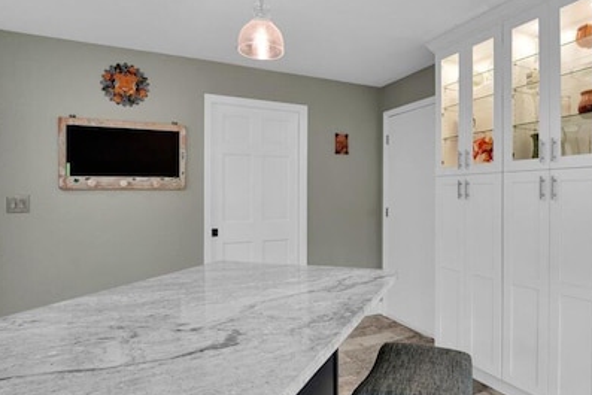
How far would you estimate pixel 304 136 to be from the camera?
4078 mm

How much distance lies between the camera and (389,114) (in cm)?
416

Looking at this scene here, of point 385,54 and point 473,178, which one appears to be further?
point 385,54

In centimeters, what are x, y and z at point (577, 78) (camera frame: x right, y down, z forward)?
(150, -63, 201)

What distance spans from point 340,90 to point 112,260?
8.50 feet

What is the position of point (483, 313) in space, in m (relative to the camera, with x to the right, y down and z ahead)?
(1.22, 0.75, 2.54)

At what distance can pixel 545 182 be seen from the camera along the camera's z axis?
214 centimetres

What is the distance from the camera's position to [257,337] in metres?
0.91

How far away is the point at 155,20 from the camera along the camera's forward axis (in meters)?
2.94

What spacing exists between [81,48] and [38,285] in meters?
1.81

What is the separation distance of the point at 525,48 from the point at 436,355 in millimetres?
1942

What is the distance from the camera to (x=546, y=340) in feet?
6.98

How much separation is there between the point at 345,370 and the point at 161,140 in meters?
2.32

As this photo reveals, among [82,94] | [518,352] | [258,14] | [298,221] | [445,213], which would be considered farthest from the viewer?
[298,221]

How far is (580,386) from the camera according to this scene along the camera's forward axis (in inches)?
76.8

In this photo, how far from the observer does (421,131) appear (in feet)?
12.2

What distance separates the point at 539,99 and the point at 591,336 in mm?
1290

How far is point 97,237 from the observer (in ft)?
11.3

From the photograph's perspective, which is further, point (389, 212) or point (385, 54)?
point (389, 212)

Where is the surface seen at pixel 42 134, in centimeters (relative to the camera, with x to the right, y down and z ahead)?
(-184, -47, 333)

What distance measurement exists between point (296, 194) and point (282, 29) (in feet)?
5.30

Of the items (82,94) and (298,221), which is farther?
(298,221)

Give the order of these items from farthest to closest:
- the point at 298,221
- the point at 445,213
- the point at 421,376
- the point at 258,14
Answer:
the point at 298,221
the point at 445,213
the point at 258,14
the point at 421,376
